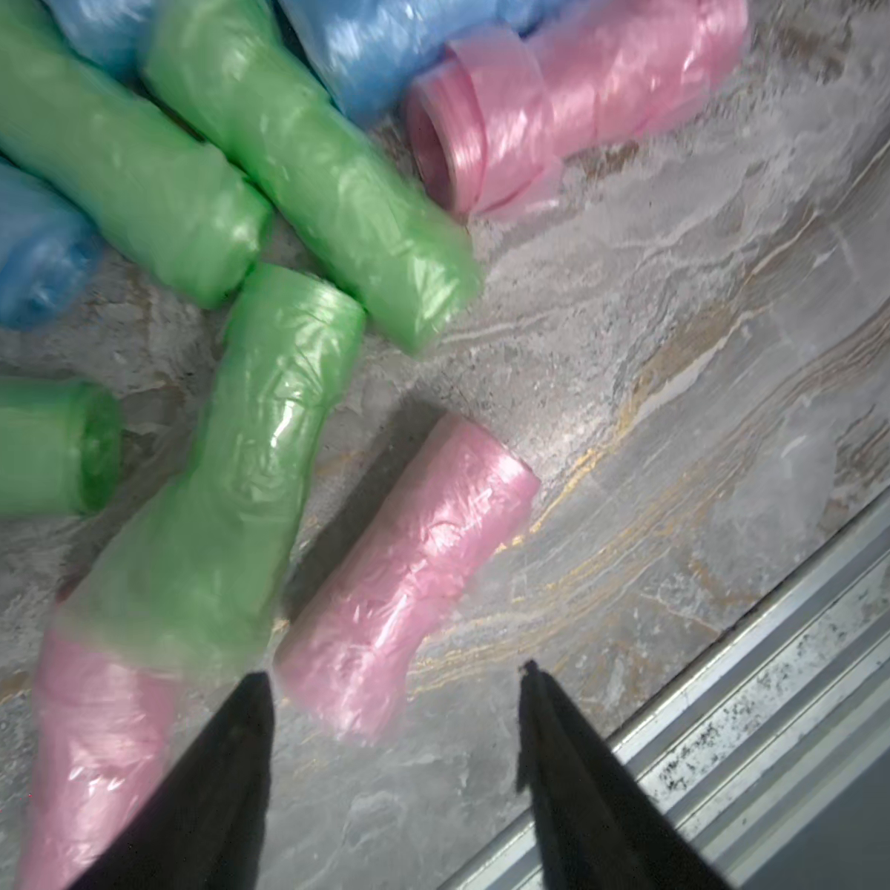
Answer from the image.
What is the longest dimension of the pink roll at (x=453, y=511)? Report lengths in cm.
9.7
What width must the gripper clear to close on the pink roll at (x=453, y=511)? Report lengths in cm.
3.7
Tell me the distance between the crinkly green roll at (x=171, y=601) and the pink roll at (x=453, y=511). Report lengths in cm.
8.4
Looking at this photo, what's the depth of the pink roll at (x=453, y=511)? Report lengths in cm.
15.3
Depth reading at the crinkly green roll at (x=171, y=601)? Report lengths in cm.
13.8
